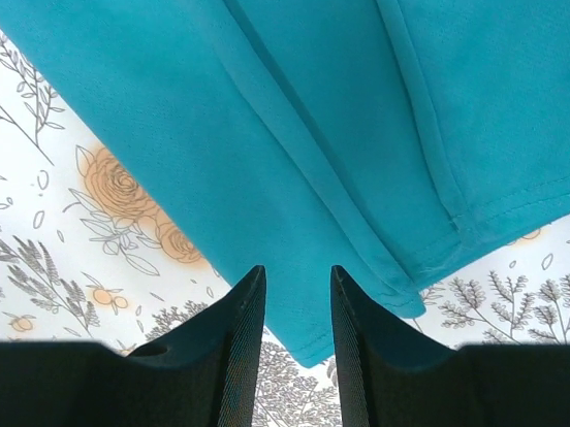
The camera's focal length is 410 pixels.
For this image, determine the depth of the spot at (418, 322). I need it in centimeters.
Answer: 23.0cm
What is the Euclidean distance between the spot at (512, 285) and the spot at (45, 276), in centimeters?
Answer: 26.3cm
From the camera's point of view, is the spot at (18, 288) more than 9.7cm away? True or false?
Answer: True
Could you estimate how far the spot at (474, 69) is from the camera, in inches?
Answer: 6.4in
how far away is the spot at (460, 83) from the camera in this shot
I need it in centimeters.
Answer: 16.5cm
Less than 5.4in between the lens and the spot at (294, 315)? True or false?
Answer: False
